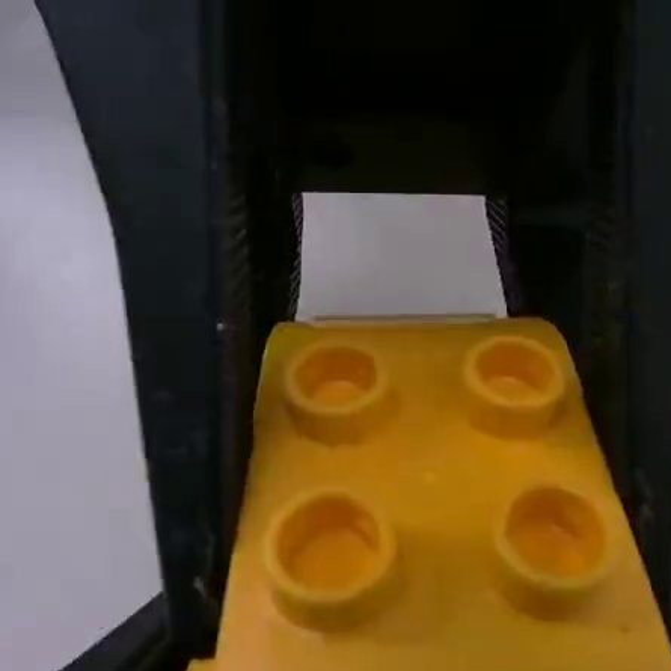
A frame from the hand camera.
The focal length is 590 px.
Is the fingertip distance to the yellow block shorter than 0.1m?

yes

